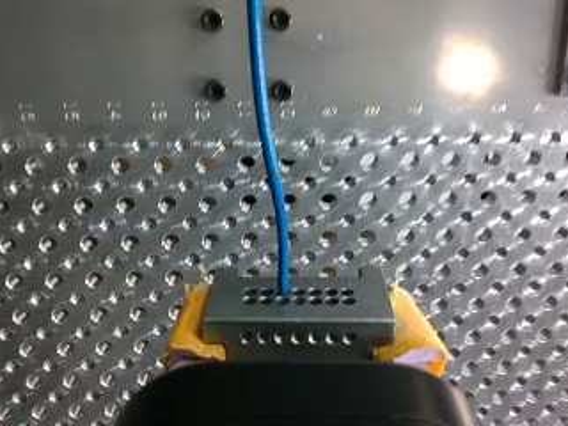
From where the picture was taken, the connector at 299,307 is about 5 in away.
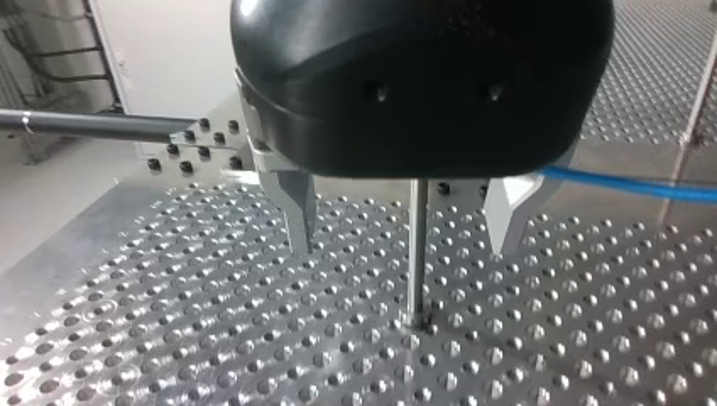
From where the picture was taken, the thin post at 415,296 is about 10 in away.
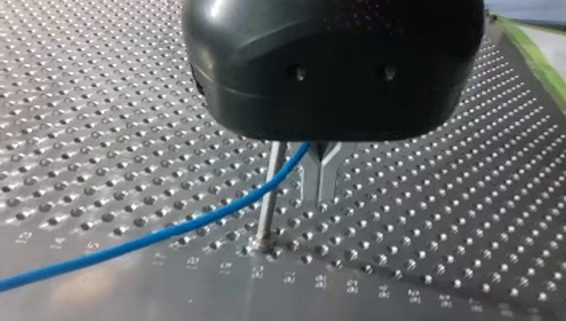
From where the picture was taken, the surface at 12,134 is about 12 in away.
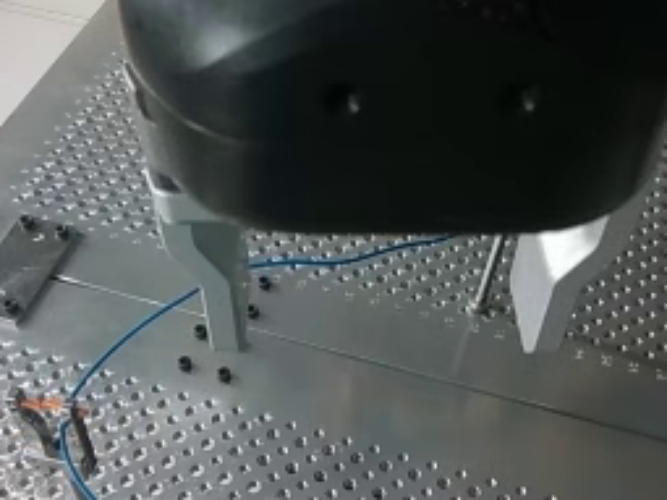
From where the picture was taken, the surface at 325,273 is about 25 in away.
